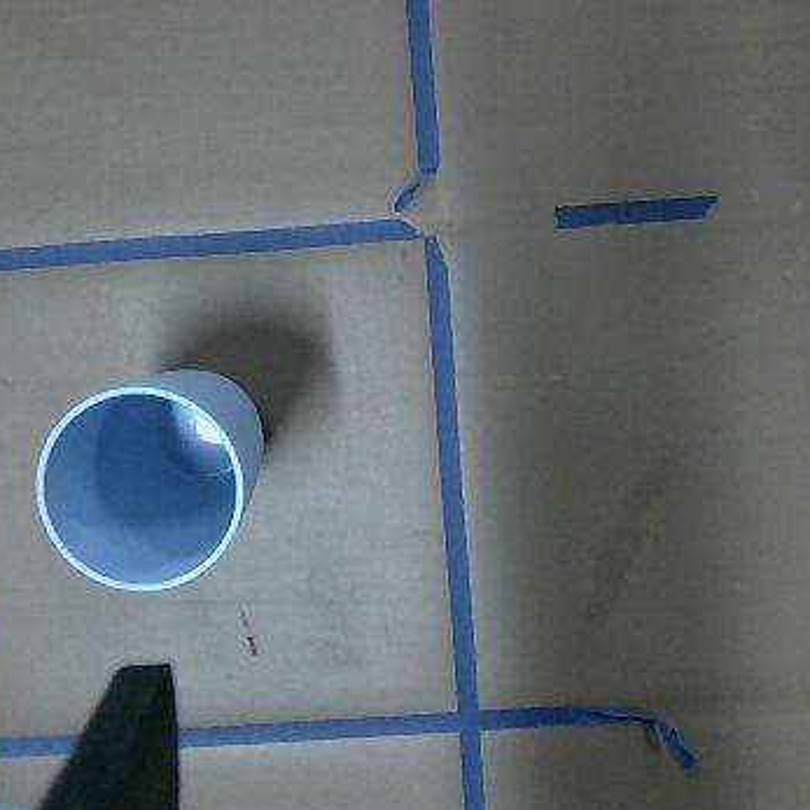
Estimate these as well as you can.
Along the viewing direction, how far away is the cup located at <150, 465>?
Its depth is about 0.500 metres.
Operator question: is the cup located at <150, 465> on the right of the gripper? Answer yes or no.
no
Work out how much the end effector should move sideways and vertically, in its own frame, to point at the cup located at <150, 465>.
The gripper should go 0.141 metres left and 0.062 metres down.
